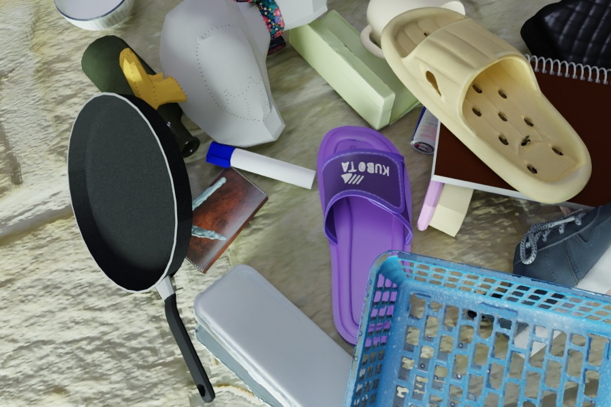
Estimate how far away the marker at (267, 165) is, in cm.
76.7
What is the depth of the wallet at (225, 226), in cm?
76.2
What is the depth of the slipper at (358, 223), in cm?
69.4
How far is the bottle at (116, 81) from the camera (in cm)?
82.2
